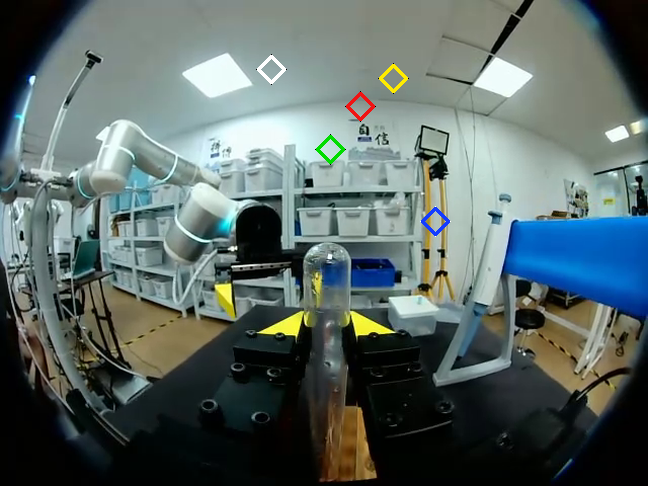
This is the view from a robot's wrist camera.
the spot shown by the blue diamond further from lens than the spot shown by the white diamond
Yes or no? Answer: Yes
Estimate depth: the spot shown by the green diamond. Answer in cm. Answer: Close to 231 centimeters.
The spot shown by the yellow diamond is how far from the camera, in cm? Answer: Roughly 175 centimeters from the viewpoint.
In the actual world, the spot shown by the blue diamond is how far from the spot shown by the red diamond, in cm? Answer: About 162 centimeters apart.
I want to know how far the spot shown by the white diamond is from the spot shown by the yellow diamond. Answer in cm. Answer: That's roughly 127 centimeters.
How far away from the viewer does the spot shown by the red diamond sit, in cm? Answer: The depth is 225 centimeters.
